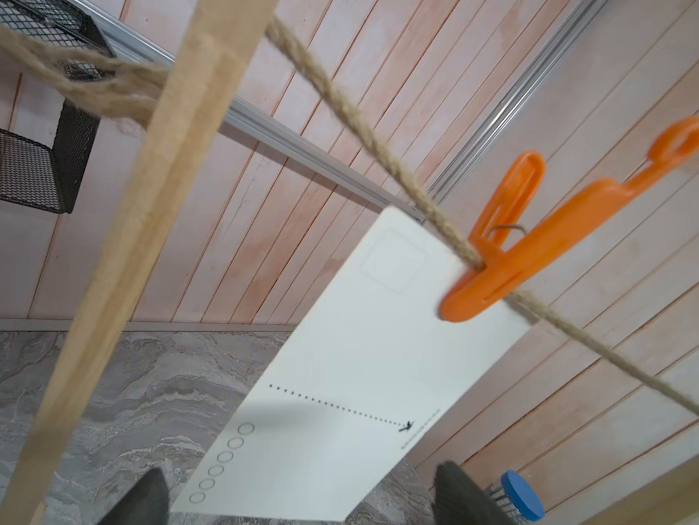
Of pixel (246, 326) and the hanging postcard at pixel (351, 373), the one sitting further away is pixel (246, 326).
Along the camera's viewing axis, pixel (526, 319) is 0.153 m out.
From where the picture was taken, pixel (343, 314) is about 0.115 m away.
